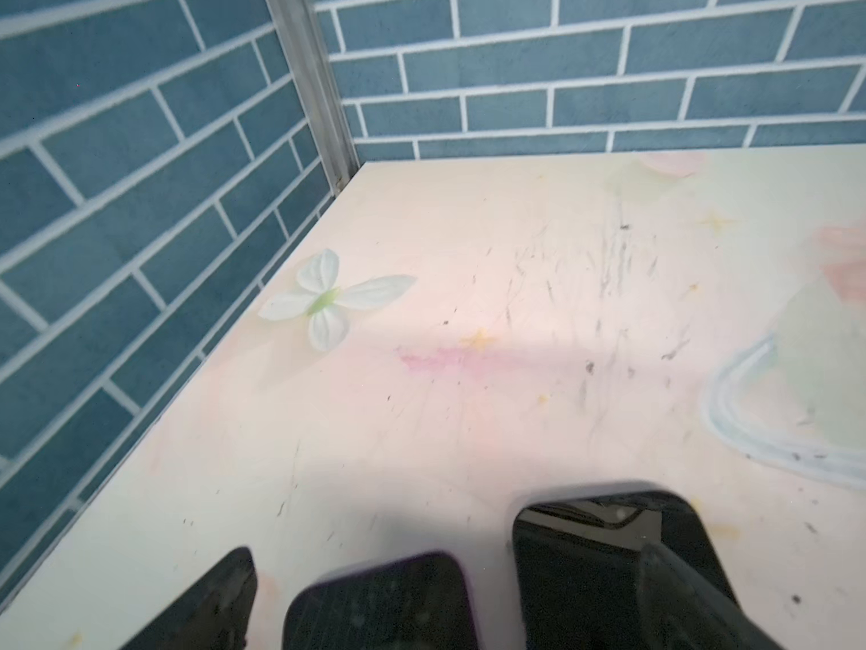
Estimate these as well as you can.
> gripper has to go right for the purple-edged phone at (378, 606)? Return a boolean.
false
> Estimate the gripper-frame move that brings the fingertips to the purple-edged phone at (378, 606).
0.9 inches to the left / 2.5 inches down / 1.1 inches forward
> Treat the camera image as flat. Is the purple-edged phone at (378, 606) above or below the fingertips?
below
